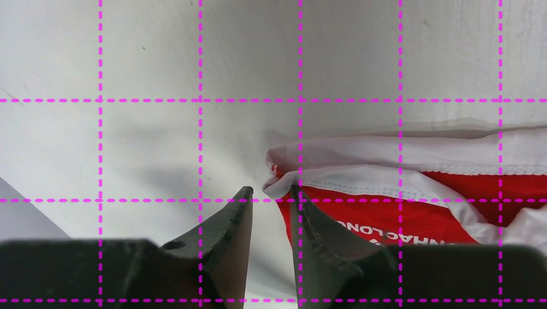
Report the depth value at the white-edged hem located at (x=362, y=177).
About 0.120 meters.
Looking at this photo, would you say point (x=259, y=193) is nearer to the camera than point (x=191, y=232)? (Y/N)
N.
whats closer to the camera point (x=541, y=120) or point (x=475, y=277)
Point (x=475, y=277).
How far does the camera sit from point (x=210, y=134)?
About 0.144 meters.
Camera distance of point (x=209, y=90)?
About 0.126 meters.
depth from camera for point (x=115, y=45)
About 0.132 meters.
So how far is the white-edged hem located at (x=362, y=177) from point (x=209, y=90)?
About 0.078 meters.
